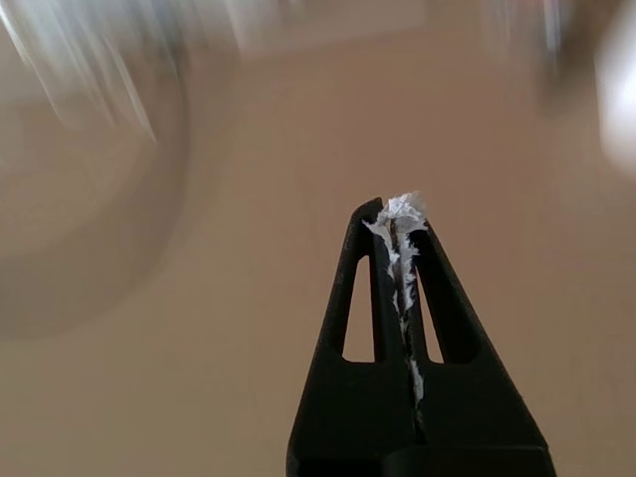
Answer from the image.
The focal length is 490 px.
### The spot at pixel (x=241, y=387) — depth (mm)?
317

### The spot at pixel (x=290, y=273) — depth (mm)?
352

### The spot at pixel (x=554, y=215) — depth (mm)?
326

### The spot at pixel (x=10, y=353) — depth (mm)?
345

